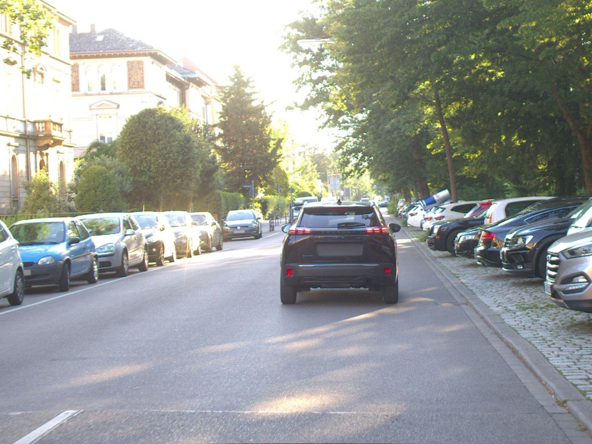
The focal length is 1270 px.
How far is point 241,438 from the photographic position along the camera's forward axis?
331 inches

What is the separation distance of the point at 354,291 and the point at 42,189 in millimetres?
45363

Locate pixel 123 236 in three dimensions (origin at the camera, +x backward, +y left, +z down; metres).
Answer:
(-29.08, 3.95, 0.33)

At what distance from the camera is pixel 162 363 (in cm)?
1254

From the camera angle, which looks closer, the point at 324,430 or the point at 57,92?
the point at 324,430

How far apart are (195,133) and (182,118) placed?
1180mm

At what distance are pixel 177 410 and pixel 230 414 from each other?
18.0 inches

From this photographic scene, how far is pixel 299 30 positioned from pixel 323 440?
7002 cm

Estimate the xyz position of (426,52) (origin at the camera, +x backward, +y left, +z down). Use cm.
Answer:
(-3877, -398, -515)

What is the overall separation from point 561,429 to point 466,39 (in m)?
29.3

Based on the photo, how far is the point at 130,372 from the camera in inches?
469

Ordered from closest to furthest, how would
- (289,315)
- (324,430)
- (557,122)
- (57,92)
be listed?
(324,430), (289,315), (557,122), (57,92)

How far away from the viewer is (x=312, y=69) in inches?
3139

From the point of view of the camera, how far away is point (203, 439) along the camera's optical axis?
326 inches

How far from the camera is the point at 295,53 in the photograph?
7455 centimetres

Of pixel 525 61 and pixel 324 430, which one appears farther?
pixel 525 61

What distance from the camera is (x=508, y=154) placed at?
158 ft

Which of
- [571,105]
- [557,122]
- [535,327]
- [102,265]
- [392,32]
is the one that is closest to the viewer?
[535,327]

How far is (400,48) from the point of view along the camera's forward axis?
3789cm

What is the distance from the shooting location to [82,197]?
61.3 m

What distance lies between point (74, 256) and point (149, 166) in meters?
39.2

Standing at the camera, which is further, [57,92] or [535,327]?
[57,92]

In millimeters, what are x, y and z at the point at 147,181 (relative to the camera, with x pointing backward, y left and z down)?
(-63110, 7399, -1997)
